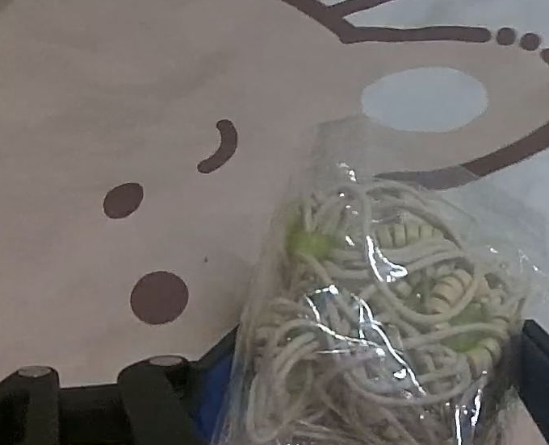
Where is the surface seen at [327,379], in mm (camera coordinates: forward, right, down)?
(123, 10, 33)

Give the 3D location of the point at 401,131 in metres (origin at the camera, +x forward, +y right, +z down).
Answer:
(0.295, 0.063, -0.046)

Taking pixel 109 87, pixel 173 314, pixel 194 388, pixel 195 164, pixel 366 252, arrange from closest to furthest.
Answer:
1. pixel 194 388
2. pixel 366 252
3. pixel 173 314
4. pixel 195 164
5. pixel 109 87

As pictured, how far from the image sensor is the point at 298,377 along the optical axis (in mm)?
124

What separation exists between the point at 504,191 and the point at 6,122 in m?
0.252

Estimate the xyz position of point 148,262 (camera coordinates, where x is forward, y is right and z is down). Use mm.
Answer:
(255, -54, 17)

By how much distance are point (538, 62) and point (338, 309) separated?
0.805 feet

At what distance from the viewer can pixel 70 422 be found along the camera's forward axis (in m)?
0.096

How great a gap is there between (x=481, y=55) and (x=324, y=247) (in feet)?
0.745

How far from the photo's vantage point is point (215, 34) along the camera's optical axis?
0.336m

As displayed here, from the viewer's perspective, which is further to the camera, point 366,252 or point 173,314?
point 173,314

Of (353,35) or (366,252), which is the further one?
(353,35)

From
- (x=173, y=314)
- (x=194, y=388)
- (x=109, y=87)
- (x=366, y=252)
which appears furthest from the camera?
(x=109, y=87)

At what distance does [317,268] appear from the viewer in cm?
13.5

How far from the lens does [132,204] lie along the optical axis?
0.893ft

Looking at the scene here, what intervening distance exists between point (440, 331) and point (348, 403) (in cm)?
2.6

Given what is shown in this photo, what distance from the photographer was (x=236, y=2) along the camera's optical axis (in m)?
0.348

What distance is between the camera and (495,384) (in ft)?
0.396

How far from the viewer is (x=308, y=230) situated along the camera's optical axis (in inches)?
5.61

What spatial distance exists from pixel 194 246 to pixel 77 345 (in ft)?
0.219

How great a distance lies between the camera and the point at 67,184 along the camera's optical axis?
27.6cm
